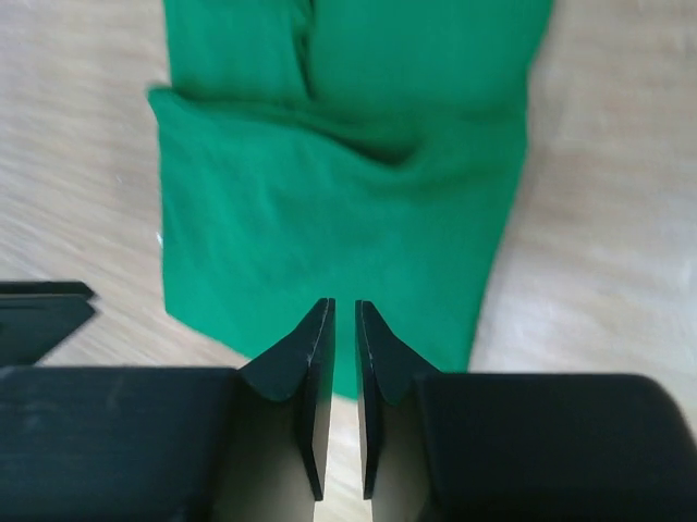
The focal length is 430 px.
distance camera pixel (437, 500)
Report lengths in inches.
1.3in
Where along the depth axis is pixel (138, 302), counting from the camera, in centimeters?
36.2cm
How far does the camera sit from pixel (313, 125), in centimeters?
22.3cm
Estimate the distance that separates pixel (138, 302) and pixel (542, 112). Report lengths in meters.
0.335m
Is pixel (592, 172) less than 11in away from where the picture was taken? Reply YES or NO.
YES
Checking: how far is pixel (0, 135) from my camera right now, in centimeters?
40.1cm
